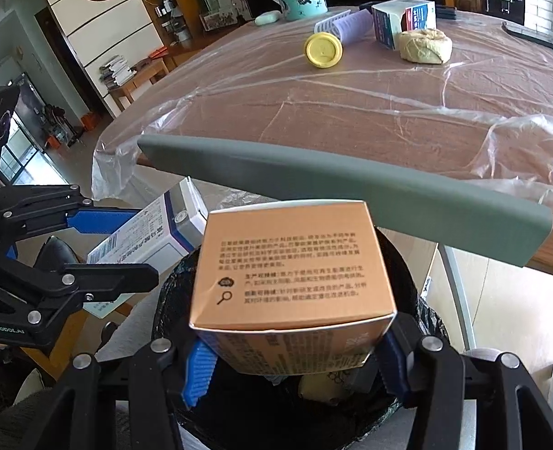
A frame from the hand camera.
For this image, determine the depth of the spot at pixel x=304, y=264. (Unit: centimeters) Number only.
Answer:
7.9
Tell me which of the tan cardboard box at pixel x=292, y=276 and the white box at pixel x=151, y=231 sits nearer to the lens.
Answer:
tan cardboard box
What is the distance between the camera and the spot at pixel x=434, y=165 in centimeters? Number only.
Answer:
13.4
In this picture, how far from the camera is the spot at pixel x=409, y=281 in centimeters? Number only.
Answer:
19.3
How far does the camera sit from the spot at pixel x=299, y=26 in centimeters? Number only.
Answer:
36.7
